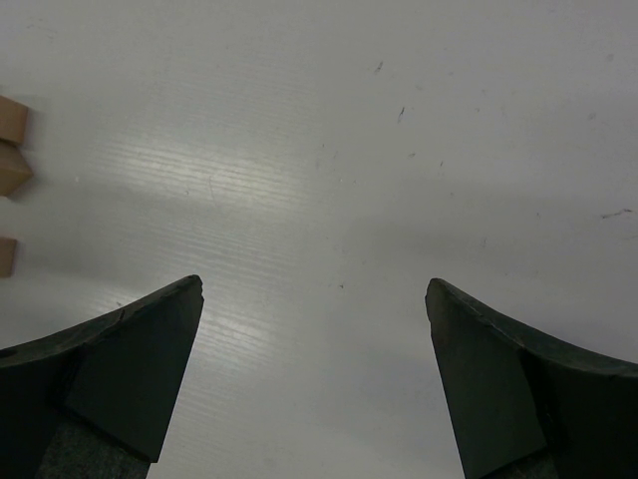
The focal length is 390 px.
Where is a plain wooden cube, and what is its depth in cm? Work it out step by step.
Position in the image: (14, 114)
Opposite edges: (13, 101), (13, 143)
Size in pixels = 143 - 101 = 42 px
Real size ≈ 3.0 cm
Depth = focal length * real size / size in pixels = 390 * 3.0 / 42 = 27.9 cm
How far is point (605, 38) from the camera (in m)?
0.247
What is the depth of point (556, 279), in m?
0.245
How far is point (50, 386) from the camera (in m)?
0.070
